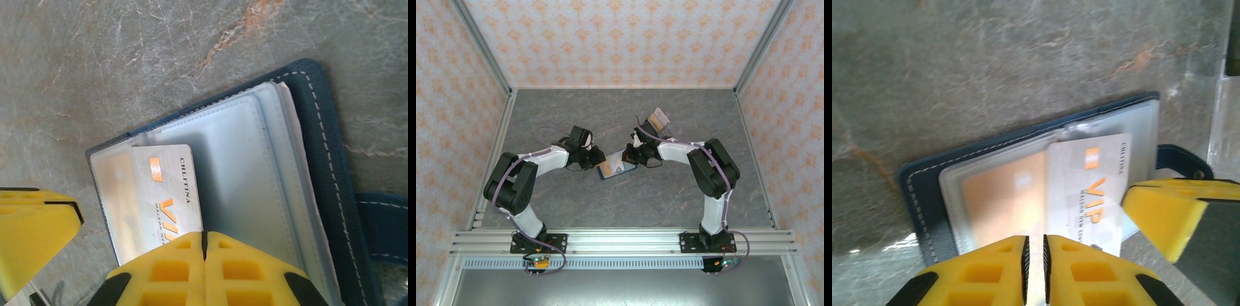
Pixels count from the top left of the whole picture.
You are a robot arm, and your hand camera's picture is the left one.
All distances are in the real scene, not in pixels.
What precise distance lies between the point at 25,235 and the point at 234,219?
92 millimetres

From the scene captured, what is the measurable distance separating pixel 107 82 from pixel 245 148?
101 mm

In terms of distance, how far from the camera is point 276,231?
0.275 ft

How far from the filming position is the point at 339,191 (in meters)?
0.073

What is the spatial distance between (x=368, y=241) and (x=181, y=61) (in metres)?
0.093

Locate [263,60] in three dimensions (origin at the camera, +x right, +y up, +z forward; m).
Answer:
(0.019, 0.030, 0.083)

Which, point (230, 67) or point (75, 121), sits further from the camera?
point (75, 121)

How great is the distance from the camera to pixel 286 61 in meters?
0.078

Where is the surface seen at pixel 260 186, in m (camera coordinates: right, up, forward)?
(0.018, -0.012, 0.083)

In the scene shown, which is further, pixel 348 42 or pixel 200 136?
pixel 200 136

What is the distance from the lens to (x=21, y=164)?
308mm

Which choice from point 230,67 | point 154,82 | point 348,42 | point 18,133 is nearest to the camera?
point 348,42

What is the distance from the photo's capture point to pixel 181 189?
0.329ft

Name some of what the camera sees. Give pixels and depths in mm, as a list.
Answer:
- silver credit card marked VIP [166,191]: 110 mm

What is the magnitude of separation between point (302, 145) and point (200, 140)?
3.8cm

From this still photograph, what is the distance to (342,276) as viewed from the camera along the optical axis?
3.07 inches

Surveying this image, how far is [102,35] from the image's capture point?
0.139 m

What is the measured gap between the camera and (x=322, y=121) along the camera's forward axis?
0.235 ft
